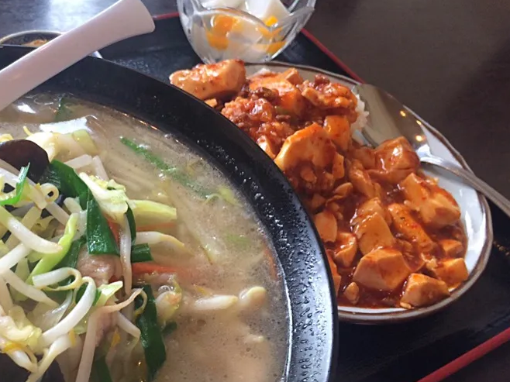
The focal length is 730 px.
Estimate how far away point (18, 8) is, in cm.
53.8
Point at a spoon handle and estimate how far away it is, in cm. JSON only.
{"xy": [54, 56], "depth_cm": 36.3}
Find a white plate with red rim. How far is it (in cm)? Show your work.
Pixel: (451, 184)
Edge pixels: (349, 77), (463, 291)
Apparent size = √((463 - 349)² + (291 - 77)²) = 242 px
Actual size ≈ 13.6 cm
Distance from the camera = focal length × actual size / apparent size = 730 × 13.6 / 242 = 41.0 cm
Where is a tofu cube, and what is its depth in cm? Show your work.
Pixel: (381, 270)
Edge pixels: (353, 274), (407, 266)
Apparent size = √((407 - 353)² + (274 - 266)²) = 55 px
Actual size ≈ 2.7 cm
Distance from the camera = focal length × actual size / apparent size = 730 × 2.7 / 55 = 35.8 cm
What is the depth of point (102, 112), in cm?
38.0
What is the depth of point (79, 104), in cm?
38.2
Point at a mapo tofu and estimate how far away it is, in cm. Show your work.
Pixel: (347, 184)
Edge pixels: (229, 60), (449, 290)
Apparent size = √((449 - 229)² + (290 - 60)²) = 318 px
Actual size ≈ 17.7 cm
Distance from the camera = focal length × actual size / apparent size = 730 × 17.7 / 318 = 40.6 cm
